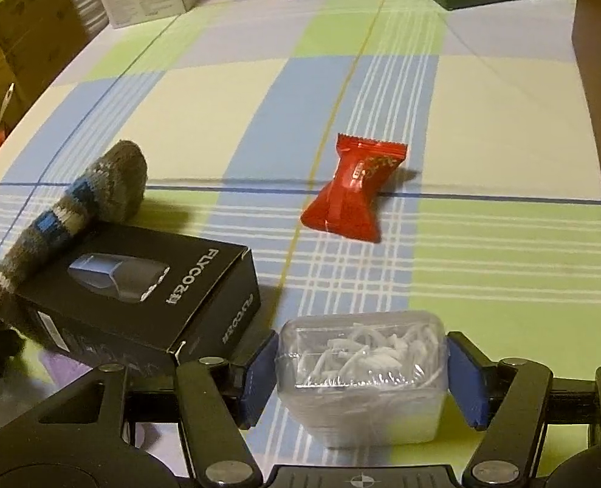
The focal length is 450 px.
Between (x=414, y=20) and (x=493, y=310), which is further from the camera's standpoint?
(x=414, y=20)

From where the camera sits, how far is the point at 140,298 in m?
0.211

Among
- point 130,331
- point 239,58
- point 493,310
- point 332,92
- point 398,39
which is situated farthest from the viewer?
point 239,58

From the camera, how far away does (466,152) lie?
297 millimetres

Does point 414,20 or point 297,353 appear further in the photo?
point 414,20

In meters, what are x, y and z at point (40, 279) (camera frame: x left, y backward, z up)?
(0.151, -0.233, -0.021)

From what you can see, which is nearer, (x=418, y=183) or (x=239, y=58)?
(x=418, y=183)

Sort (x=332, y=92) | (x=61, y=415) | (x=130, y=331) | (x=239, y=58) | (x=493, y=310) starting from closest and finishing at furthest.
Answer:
(x=61, y=415) < (x=130, y=331) < (x=493, y=310) < (x=332, y=92) < (x=239, y=58)

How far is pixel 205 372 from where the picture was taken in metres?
0.096

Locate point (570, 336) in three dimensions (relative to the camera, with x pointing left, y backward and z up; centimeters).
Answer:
(-13.9, -20.3, -4.9)

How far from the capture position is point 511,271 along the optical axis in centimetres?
23.5

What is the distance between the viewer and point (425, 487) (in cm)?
5.4

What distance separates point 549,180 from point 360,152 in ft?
0.419

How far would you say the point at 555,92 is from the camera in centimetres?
31.6

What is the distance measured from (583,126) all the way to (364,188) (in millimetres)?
182

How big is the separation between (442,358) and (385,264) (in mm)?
141

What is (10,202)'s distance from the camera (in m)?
0.393

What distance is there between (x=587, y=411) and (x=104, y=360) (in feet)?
0.701

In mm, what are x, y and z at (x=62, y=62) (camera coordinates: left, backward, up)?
(730, -1159, 529)

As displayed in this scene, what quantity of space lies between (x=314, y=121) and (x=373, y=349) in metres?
0.259

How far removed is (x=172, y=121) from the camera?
1.310 feet

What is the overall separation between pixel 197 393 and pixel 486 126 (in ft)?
0.972

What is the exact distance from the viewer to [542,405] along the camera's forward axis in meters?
0.072
